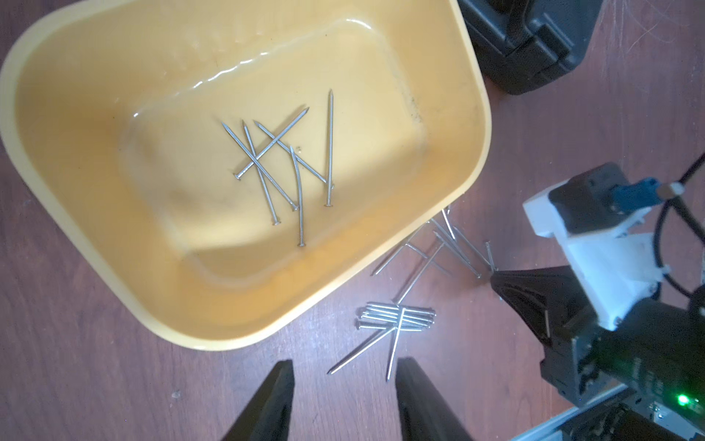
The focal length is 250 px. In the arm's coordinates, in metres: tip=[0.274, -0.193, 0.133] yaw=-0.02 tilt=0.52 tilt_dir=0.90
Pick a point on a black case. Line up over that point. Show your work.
Black case: pixel (533, 45)
Where the gripper would land: (300, 283)
Offset right in the picture ≈ 0.178 m
Offset up in the picture ≈ 0.179 m
Picture right, in the arm's axes = (cos(yaw), sin(yaw)) = (cos(-0.02), sin(-0.02)) = (1.000, -0.020)
Picture up, in the arm's axes = (-sin(yaw), cos(yaw)) = (0.020, 1.000)
Move = offset right * picture right + offset up * picture up = 0.178 * (1.000, -0.020) + 0.179 * (0.020, 1.000) = (0.182, 0.175) m
Goal = tip + move = (0.274, -0.193) + (0.182, 0.175) = (0.456, -0.018) m
Length of the move = sqrt(0.182^2 + 0.175^2) = 0.252 m
Lined up before the move (within 0.02 m)? 0.252 >= 0.02, so no
